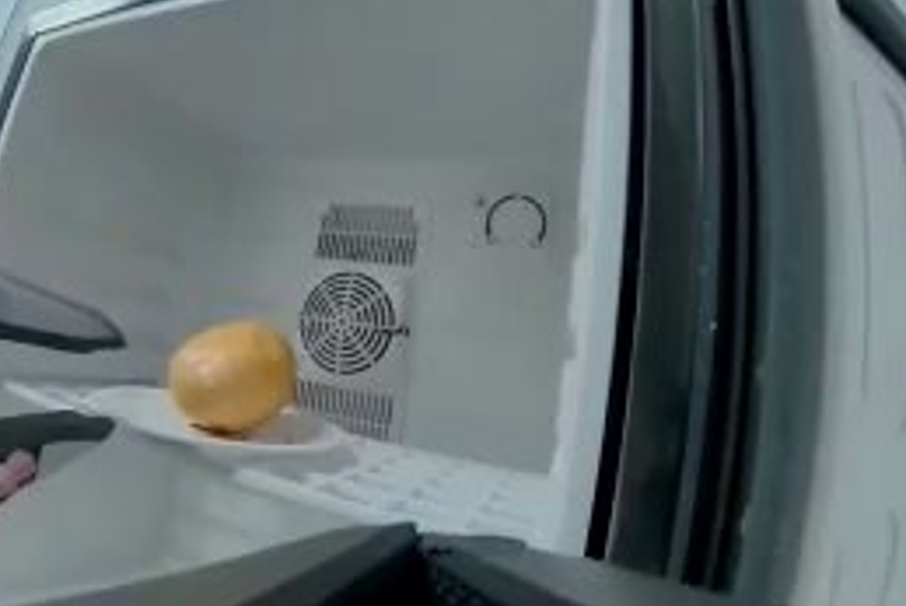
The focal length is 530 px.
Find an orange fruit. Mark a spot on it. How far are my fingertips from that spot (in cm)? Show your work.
Where the fingertips would meet: pixel (379, 521), depth ≈ 10.7 cm
Orange fruit: pixel (229, 380), depth ≈ 26.3 cm
Ahead = object depth - fingertip depth = 26.3 - 10.7 = 15.6 cm
Right of the fingertips ≈ -8.8 cm
Down from the fingertips ≈ 0.2 cm
Distance = √(ahead² + right² + down²) = √(15.6² + (-8.8)² + 0.2²) = 17.9 cm
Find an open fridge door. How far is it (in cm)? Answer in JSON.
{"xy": [690, 187], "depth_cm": 12.3}
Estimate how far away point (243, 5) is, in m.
0.244
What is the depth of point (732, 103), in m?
0.121
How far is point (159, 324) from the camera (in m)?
0.432
